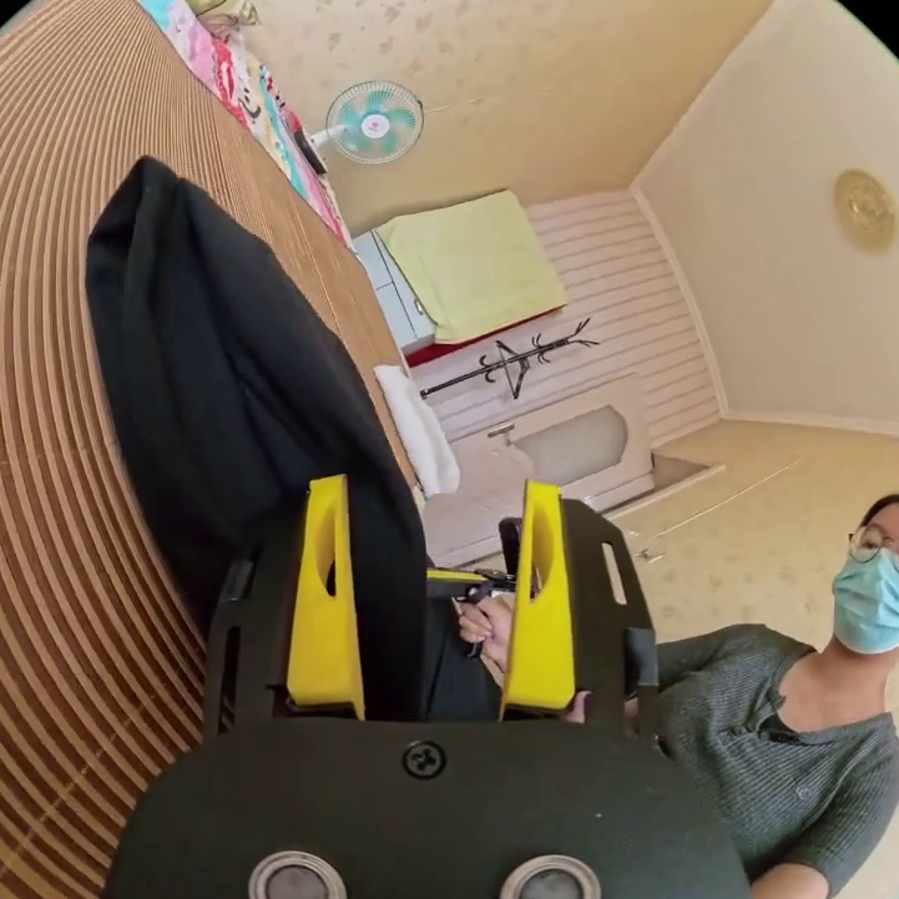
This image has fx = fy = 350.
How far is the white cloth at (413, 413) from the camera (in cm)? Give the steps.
Physical size ≈ 38.9 cm
Opposite edges: (394, 366), (446, 493)
Size in the image = √((446 - 394)² + (493 - 366)²) = 137 px
Depth = focal length × physical size / size in the image = 350 × 38.9 / 137 = 99.4 cm
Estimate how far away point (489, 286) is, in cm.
242.7
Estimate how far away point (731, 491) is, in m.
1.683
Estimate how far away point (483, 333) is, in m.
2.527
